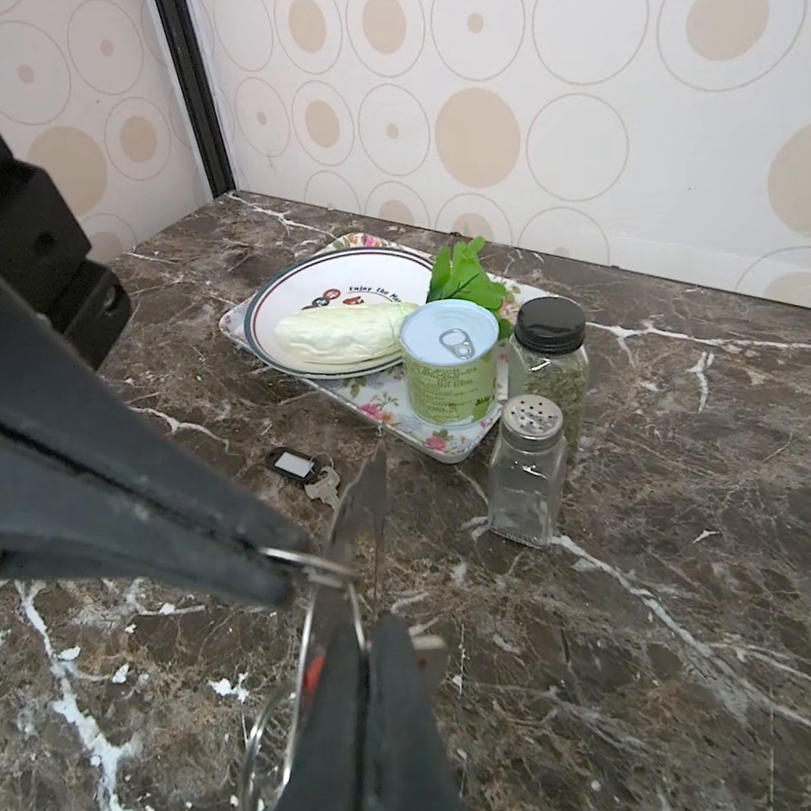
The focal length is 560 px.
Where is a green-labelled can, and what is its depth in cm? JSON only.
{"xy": [451, 332], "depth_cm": 42.2}
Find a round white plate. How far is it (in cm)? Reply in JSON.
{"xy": [351, 276], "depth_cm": 59.9}
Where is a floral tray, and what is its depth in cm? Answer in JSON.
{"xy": [373, 394], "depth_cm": 46.9}
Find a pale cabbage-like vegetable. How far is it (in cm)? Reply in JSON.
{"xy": [334, 335], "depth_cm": 47.2}
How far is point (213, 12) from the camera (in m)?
0.757
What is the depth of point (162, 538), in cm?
8.7
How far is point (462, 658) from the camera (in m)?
0.307
